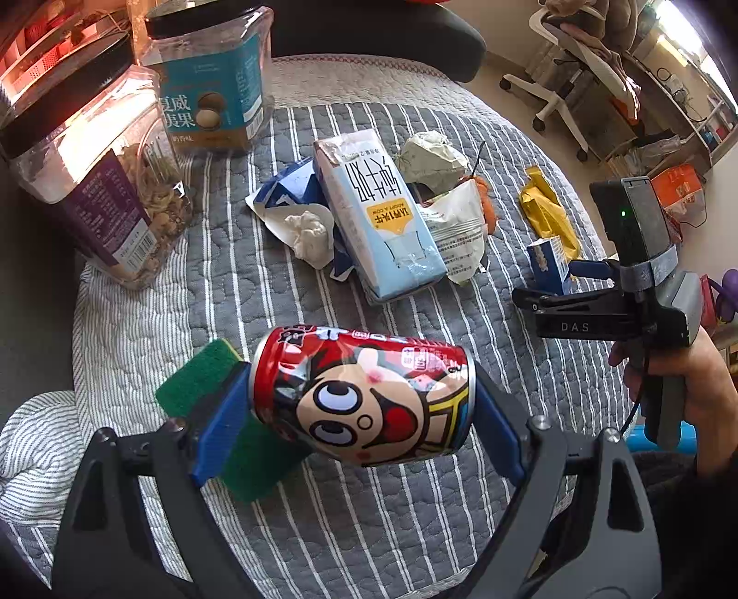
Measure how far the spot at x=154, y=145 and the spot at x=398, y=191 are from each other. Give it in inches. Format: JSON Answer: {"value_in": 6.4}
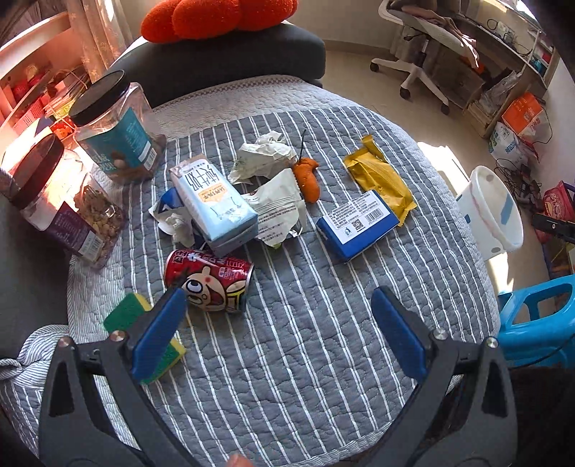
Measure how far the spot at x=114, y=106 and the spot at x=121, y=288 are from each other. Give it in inches. Format: JSON Answer: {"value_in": 8.7}
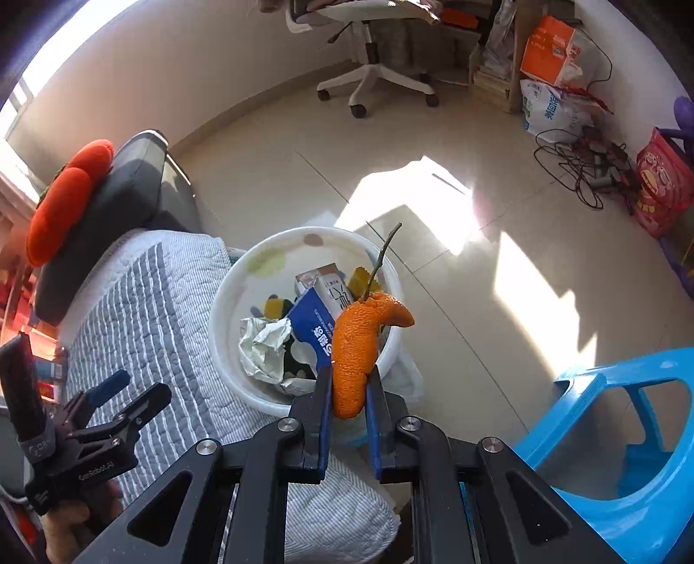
Measure how far the spot at x=227, y=417 and the spot at x=243, y=277 are from each other. Give it in inches. Format: JSON Answer: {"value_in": 5.9}
